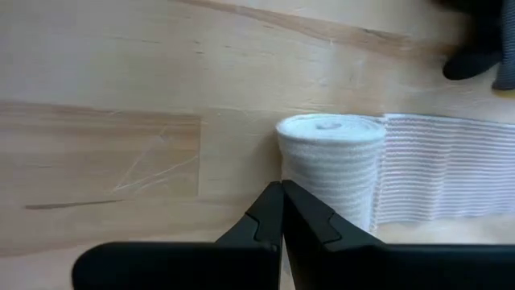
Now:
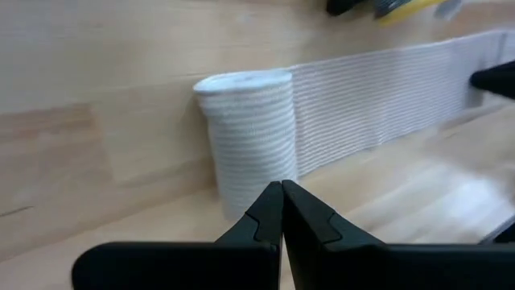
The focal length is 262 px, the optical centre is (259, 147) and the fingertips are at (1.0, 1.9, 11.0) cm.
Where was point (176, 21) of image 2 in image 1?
[289, 53]
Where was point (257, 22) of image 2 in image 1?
[373, 70]
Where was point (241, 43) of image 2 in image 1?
[349, 87]
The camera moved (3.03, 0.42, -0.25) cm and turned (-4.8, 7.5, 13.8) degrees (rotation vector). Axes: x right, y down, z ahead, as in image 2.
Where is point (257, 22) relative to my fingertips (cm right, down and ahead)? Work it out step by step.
Same point in image 1: (373, 70)
Lens distortion: small
With the camera's turn undone = (373, 70) rotated by (4.8, -7.5, -13.8) degrees = (314, 29)
Disparity in x = 314 - 257 = 57 px
Pixels from centre = 314 - 259 = 55 px
Depth = (focal length · move right - pixels from centre · move ahead) / disparity = (262 · 3.03 - 55 · (-0.25)) / 57 = (793.86 - (-13.75)) / 57 = 807.61 / 57 = 14.2 cm
Right of the camera = (x - centre x) · depth / focal length = (257 - 259) · 14.2 / 262 = -0.1 cm
Down from the camera = (y - centre y) · depth / focal length = (22 - 147) · 14.2 / 262 = -6.8 cm
Offset = (right, down, depth) - fingertips = (-0.1, -6.8, 14.2) - (1.0, 1.9, 11.0) = (-1.1, -8.7, 3.2) cm
Between the fingers? no
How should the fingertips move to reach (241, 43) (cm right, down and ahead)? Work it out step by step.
Same point in image 1: (349, 87)
Lens distortion: small
With the camera's turn undone = (349, 87) rotated by (4.8, -7.5, -13.8) degrees = (295, 50)
Disparity in x = 295 - 241 = 54 px
Pixels from centre = 295 - 259 = 36 px
Depth = (focal length · move right - pixels from centre · move ahead) / disparity = (262 · 3.03 - 36 · (-0.25)) / 54 = (793.86 - (-9)) / 54 = 802.86 / 54 = 14.9 cm
Right of the camera = (x - centre x) · depth / focal length = (241 - 259) · 14.9 / 262 = -1.0 cm
Down from the camera = (y - centre y) · depth / focal length = (43 - 147) · 14.9 / 262 = -5.9 cm
Offset = (right, down, depth) - fingertips = (-1.0, -5.9, 14.9) - (1.0, 1.9, 11.0) = (-2.0, -7.8, 3.9) cm
Between the fingers? no
